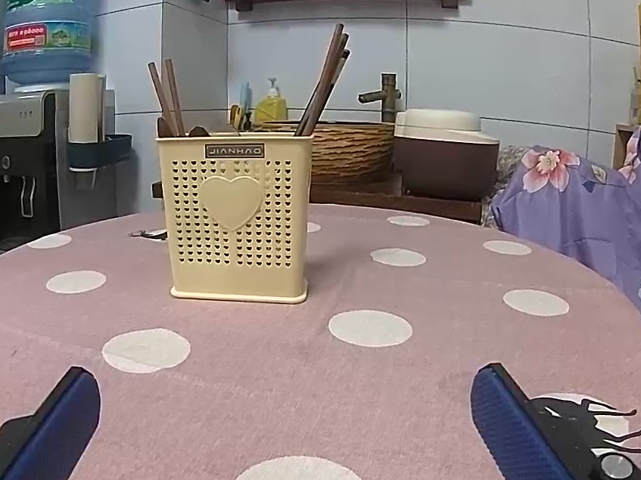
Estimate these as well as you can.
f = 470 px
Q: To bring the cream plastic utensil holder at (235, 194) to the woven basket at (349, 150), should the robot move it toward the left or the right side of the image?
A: Right
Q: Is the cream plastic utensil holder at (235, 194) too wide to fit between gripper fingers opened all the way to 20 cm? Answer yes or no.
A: No
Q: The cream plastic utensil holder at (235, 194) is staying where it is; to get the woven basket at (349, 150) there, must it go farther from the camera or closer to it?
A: Closer
